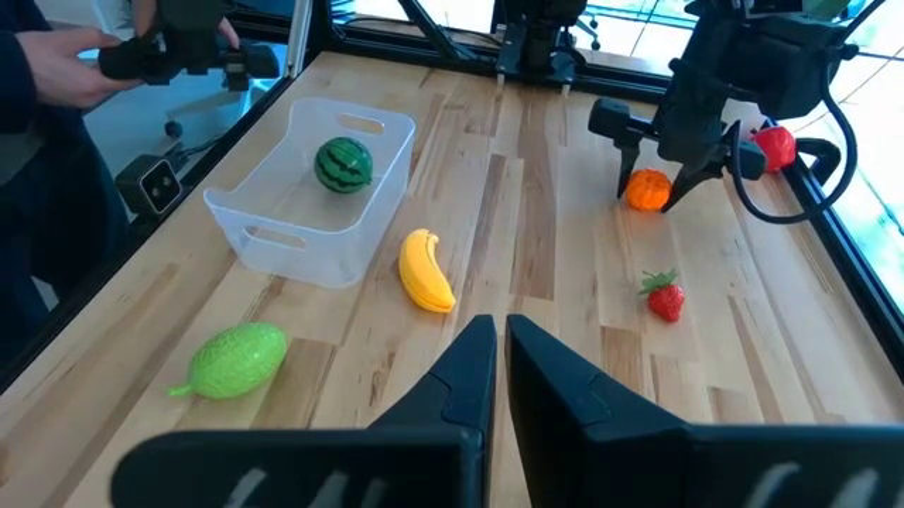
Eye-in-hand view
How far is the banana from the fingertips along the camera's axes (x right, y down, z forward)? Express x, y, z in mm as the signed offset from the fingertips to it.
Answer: (-38, 6, 300)
